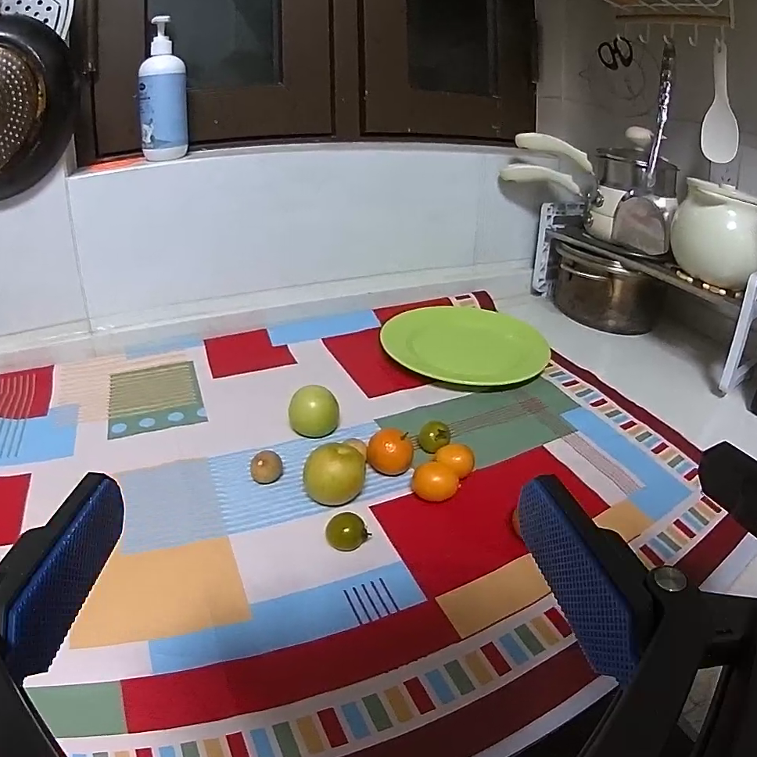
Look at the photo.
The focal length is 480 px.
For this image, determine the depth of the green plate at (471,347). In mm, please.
I'd estimate 609 millimeters.

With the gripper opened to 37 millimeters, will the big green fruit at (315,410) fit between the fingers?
nope

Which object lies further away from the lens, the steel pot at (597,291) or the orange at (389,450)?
The steel pot, by depth.

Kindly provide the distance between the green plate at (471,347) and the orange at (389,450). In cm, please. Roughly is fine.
28 centimeters or so.

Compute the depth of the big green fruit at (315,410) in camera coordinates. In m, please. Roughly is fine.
Somewhere near 0.44 meters.

